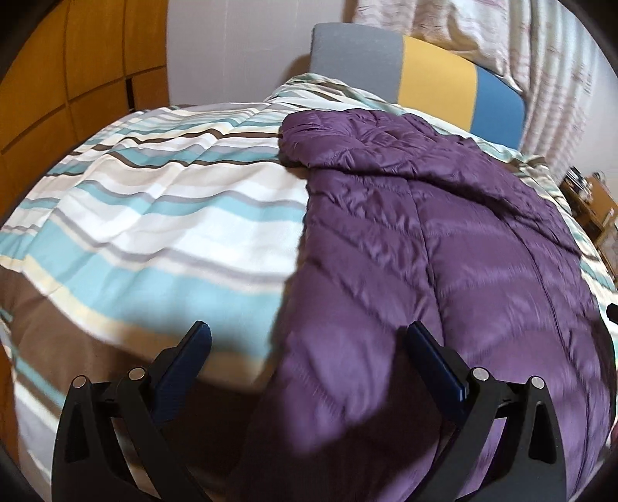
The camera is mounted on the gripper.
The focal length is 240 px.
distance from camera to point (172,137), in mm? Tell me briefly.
Looking through the camera, point (172,137) is about 310mm away.

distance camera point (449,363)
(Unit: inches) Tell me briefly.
Point (449,363) lies at roughly 2.9in from the camera.

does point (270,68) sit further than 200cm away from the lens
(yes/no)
No

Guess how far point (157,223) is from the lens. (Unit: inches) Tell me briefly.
The z-distance from the camera to point (157,223) is 7.0in.

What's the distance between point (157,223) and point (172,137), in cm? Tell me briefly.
As the crow flies, point (157,223) to point (172,137) is 23.5cm.

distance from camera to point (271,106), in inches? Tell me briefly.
Point (271,106) sits 16.3in from the camera.

